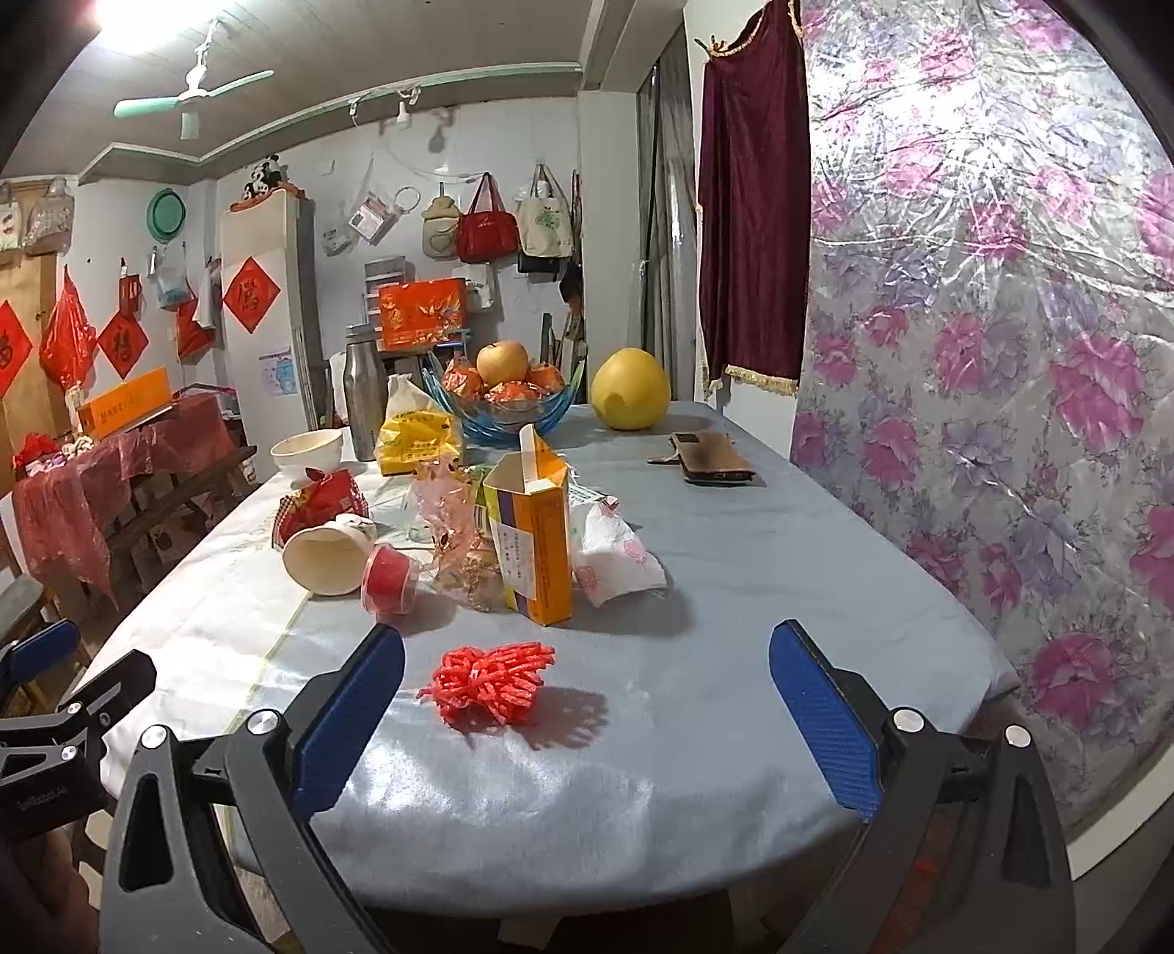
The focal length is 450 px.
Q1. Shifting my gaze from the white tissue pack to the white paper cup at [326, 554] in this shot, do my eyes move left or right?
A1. left

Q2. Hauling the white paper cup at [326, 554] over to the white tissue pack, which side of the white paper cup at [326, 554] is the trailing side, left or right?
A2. left

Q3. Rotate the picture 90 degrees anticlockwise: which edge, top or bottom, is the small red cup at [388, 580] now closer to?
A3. bottom

